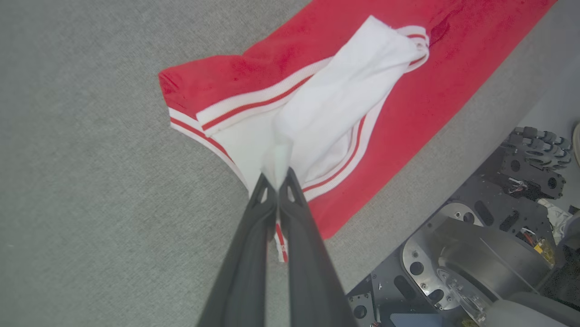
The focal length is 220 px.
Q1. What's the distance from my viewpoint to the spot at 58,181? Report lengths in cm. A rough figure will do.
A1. 18 cm

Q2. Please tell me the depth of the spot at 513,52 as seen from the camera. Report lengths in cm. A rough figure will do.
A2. 23 cm

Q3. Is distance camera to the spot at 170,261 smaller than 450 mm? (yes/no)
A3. yes

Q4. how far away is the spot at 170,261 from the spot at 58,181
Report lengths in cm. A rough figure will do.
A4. 12 cm

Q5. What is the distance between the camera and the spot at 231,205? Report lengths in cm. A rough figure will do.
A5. 19 cm

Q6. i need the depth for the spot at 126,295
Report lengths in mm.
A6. 180 mm

